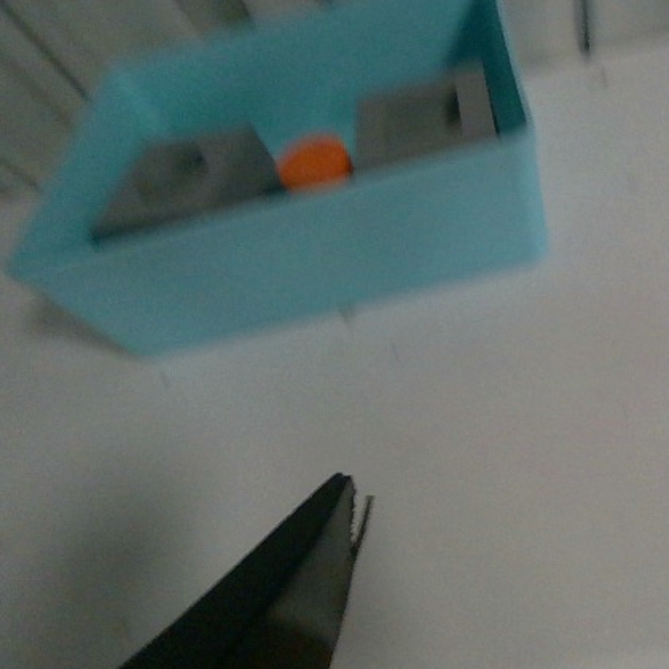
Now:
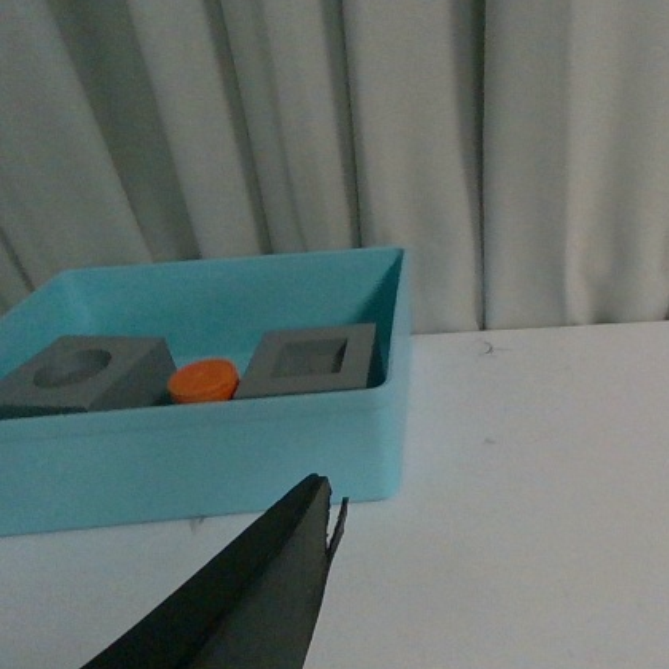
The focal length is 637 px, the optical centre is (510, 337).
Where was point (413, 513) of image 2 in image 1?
[568, 268]
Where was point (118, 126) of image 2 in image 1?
out of view
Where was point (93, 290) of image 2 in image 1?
[152, 86]
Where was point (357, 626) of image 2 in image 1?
[543, 388]
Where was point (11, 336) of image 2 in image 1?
[94, 151]
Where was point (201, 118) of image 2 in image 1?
out of view
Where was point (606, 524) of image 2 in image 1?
out of view
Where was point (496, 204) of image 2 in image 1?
out of view
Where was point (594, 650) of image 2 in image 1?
out of view
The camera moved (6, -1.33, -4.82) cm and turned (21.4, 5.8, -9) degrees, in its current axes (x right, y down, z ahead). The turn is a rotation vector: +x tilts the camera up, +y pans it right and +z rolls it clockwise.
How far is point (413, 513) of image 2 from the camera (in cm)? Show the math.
Same point in image 1: (568, 268)
Lens distortion: small
With the camera's turn undone = (568, 268) rotated by (-21.4, -5.8, 9) degrees = (495, 514)
Shift in x = 495 - 413 = 82 px
Pixels from centre = 495 - 510 = -15 px
Depth = (focal length · move right - pixels from centre · move ahead) / shift = (637 · 6 - (-15) · (-4.82)) / 82 = (3822 - 72.3) / 82 = 3749.7 / 82 = 45.7 cm
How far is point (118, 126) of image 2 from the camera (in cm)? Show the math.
Same point in image 1: out of view, so can't triangulate
Depth by eye ≈ 55.0 cm
